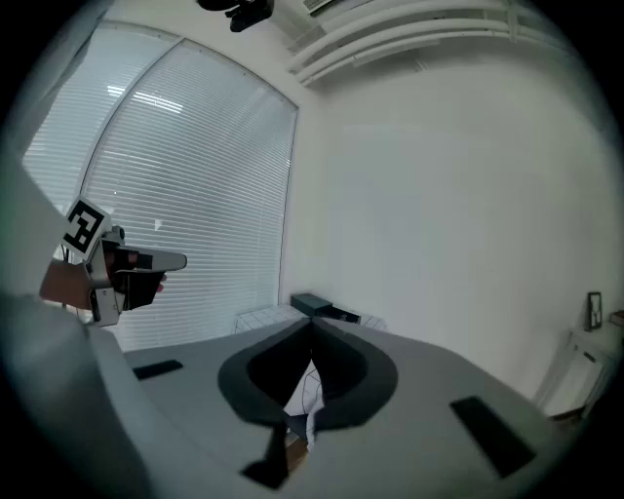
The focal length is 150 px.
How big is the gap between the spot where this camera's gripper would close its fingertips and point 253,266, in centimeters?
79.0

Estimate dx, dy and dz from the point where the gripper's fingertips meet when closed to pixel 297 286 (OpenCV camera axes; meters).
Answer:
(-0.103, 0.226, 0.947)

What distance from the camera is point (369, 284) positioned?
857 mm

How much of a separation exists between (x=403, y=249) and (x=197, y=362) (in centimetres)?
89.4

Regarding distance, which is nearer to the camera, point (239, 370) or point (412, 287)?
point (239, 370)

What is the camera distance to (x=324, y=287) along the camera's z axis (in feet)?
3.491

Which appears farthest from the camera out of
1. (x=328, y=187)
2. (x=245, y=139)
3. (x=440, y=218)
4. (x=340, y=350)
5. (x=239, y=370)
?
(x=328, y=187)

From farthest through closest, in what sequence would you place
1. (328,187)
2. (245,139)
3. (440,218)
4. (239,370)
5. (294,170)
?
(328,187) > (294,170) > (245,139) > (440,218) > (239,370)

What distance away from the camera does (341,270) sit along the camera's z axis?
3.230ft

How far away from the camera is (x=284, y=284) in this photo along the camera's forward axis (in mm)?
960

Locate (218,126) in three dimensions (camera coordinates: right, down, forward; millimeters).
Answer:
(-520, -675, 593)

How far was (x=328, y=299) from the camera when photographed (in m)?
1.033

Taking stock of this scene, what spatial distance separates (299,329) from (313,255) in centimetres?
106.2

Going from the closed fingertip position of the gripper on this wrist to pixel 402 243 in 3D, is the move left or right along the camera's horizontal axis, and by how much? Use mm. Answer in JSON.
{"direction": "right", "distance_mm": 506}

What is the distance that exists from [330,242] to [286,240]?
1.037 feet

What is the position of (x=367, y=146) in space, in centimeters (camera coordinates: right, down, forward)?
(38.9, -73.0, 90.3)

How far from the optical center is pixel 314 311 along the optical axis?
2.487ft

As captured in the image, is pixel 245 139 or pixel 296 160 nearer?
pixel 245 139

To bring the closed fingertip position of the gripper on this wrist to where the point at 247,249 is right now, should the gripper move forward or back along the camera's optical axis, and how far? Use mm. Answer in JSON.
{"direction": "forward", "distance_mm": 683}

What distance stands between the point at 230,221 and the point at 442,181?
3.820 ft

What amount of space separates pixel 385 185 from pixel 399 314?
2.530 feet

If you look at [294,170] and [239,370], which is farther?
[294,170]

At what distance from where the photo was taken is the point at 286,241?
0.964 m

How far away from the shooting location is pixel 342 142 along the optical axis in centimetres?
103.7

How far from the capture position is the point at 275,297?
3.067ft

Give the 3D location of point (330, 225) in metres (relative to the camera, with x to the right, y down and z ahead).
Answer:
(0.126, -0.165, 1.069)

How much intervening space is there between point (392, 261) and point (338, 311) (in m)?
0.422
